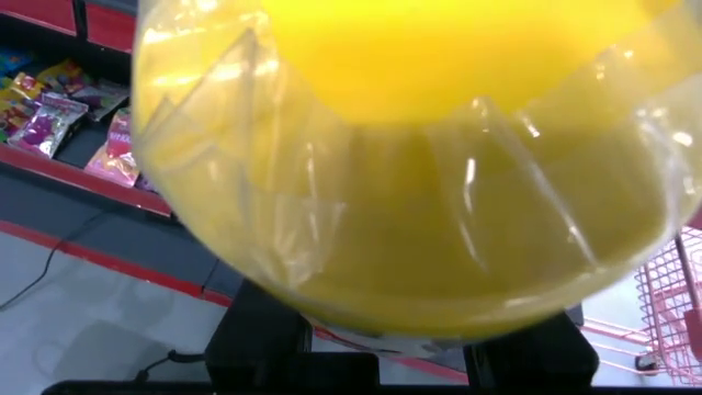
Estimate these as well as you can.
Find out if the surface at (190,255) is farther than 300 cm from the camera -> no
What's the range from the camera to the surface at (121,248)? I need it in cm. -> 106.2 cm
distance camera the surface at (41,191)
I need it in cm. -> 110.9 cm
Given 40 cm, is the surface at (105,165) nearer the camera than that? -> no
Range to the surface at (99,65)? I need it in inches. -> 35.8 in
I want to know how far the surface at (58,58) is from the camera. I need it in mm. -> 911 mm
